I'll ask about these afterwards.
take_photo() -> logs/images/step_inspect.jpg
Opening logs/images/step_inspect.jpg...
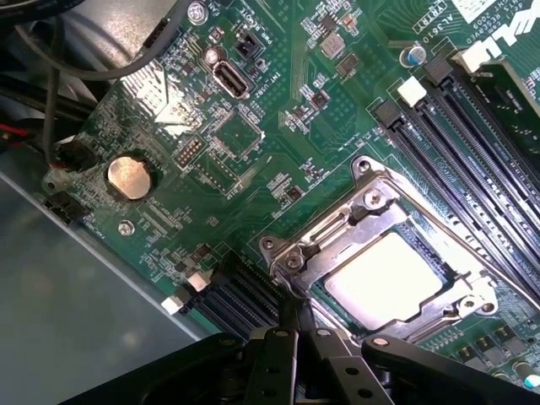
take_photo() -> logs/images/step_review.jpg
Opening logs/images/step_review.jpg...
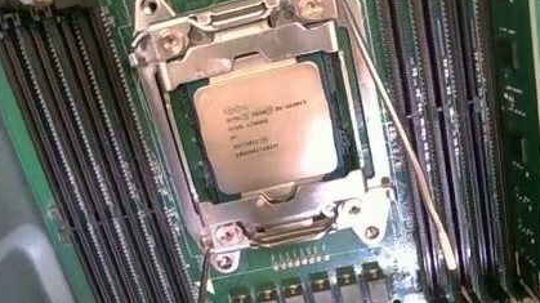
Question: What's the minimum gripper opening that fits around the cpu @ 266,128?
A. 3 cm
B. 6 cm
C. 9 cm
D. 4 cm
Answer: D

